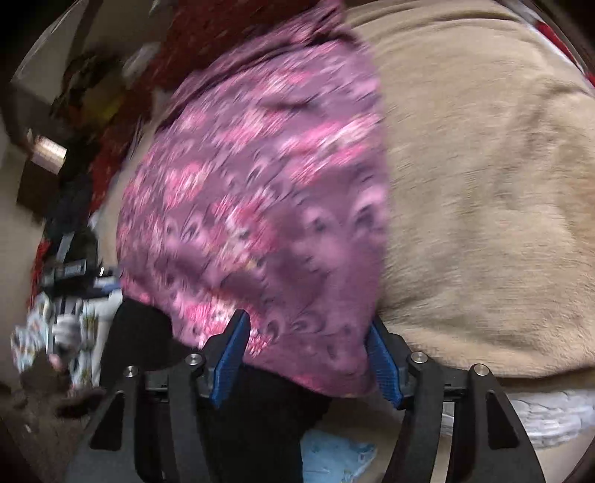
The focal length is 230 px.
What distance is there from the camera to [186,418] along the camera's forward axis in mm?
43

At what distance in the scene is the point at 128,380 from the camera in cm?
5.2

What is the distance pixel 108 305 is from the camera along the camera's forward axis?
0.28 m

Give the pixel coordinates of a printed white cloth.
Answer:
(56,334)

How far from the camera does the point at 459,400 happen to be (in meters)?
0.05

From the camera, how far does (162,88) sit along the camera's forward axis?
0.55 metres

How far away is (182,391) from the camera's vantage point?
0.173 feet

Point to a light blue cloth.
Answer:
(335, 461)
